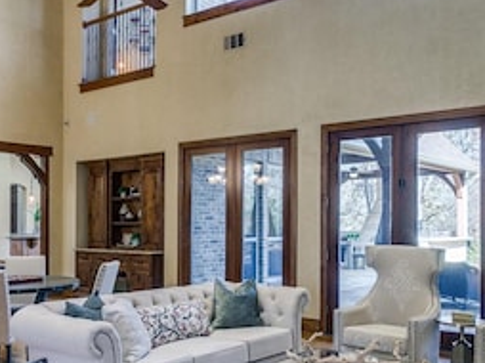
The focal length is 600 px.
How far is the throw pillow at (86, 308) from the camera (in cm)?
363.5
